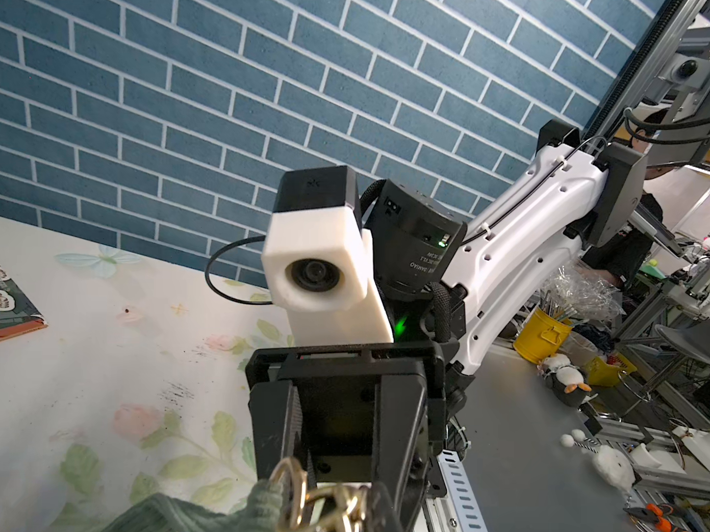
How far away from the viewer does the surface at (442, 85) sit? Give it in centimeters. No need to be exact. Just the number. 58
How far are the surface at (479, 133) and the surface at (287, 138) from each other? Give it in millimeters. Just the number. 336
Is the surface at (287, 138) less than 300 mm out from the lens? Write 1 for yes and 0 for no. 0
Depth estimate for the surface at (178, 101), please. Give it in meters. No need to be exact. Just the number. 0.55
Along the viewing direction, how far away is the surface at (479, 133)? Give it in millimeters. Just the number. 627
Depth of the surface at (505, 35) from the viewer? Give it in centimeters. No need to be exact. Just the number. 56
